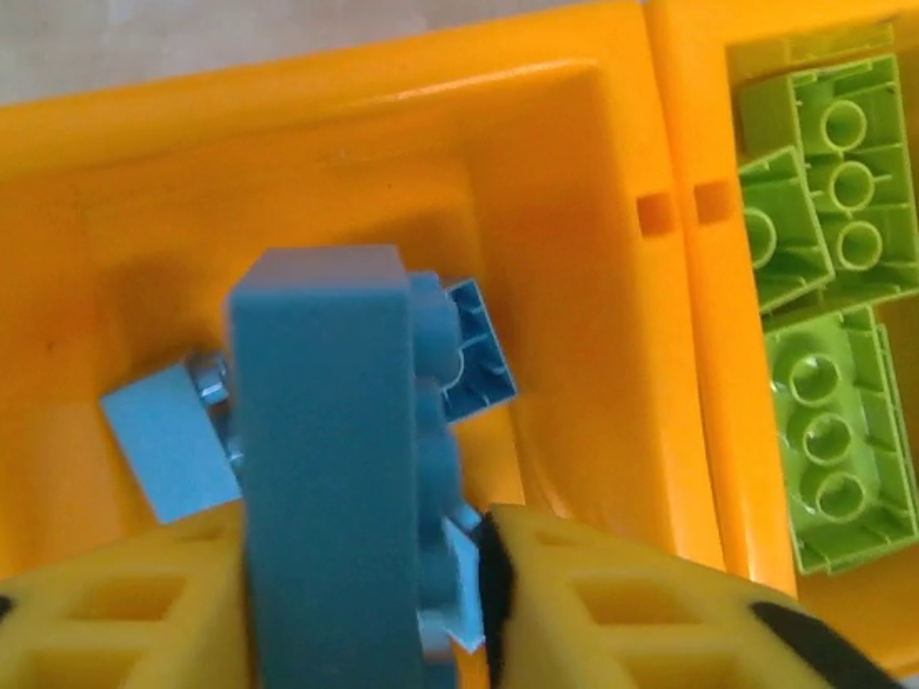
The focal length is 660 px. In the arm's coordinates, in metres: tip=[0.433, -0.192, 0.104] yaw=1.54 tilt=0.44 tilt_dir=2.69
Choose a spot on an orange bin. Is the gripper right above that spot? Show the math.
Orange bin: pixel (731, 30)
Spot straight below the gripper: (379, 533)
Gap right in the picture: about 0.058 m
Gap up in the picture: about 0.076 m
Picture right, in the arm's axes = (cos(yaw), sin(yaw)) = (cos(1.54), sin(1.54)) = (0.031, 1.000)
Picture up, in the arm's axes = (-sin(yaw), cos(yaw)) = (-1.000, 0.031)
Move = gap right * picture right + gap up * picture up = 0.058 * (0.031, 1.000) + 0.076 * (-1.000, 0.031) = (-0.074, 0.060) m
New position = tip + move = (0.433, -0.192) + (-0.074, 0.060) = (0.359, -0.132) m
Distance to move = sqrt((-0.074)^2 + 0.060^2) = 0.095 m
Lined up (within 0.02 m)? 0.095 >= 0.02, so no
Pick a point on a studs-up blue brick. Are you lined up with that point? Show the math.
Studs-up blue brick: pixel (346, 342)
Spot straight below the gripper: (379, 533)
Gap right in the picture: about -0.008 m
Gap up in the picture: about 0.031 m
Picture right, in the arm's axes = (cos(yaw), sin(yaw)) = (cos(1.54), sin(1.54)) = (0.031, 1.000)
Picture up, in the arm's axes = (-sin(yaw), cos(yaw)) = (-1.000, 0.031)
Move = gap right * picture right + gap up * picture up = -0.008 * (0.031, 1.000) + 0.031 * (-1.000, 0.031) = (-0.031, -0.007) m
New position = tip + move = (0.433, -0.192) + (-0.031, -0.007) = (0.402, -0.199) m
Distance to move = sqrt((-0.031)^2 + (-0.007)^2) = 0.032 m
Lined up (within 0.02 m)? 0.032 >= 0.02, so no
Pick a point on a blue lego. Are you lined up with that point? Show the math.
Blue lego: pixel (482, 384)
Spot straight below the gripper: (379, 533)
Gap right in the picture: about 0.038 m
Gap up in the picture: about 0.008 m
Picture right, in the arm's axes = (cos(yaw), sin(yaw)) = (cos(1.54), sin(1.54)) = (0.031, 1.000)
Picture up, in the arm's axes = (-sin(yaw), cos(yaw)) = (-1.000, 0.031)
Move = gap right * picture right + gap up * picture up = 0.038 * (0.031, 1.000) + 0.008 * (-1.000, 0.031) = (-0.007, 0.038) m
New position = tip + move = (0.433, -0.192) + (-0.007, 0.038) = (0.426, -0.154) m
Distance to move = sqrt((-0.007)^2 + 0.038^2) = 0.039 m
Lined up (within 0.02 m)? 0.039 >= 0.02, so no
